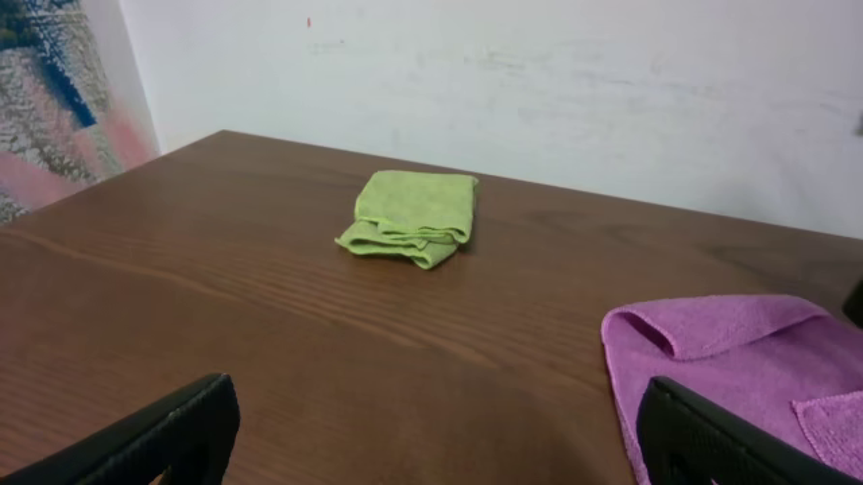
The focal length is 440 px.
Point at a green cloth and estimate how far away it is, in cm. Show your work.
Position in the image: (414, 206)
Endpoints: (354, 211), (471, 225)
Size in pixels = √((471 - 354)² + (225 - 211)²) = 118 px
Physical size ≈ 11.7 cm
Depth = focal length × physical size / size in pixels = 440 × 11.7 / 118 = 43.6 cm
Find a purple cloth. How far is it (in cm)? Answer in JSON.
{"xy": [759, 350], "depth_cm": 35.5}
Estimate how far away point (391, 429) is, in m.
0.28
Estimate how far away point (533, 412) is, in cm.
29.3
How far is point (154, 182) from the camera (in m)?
0.55
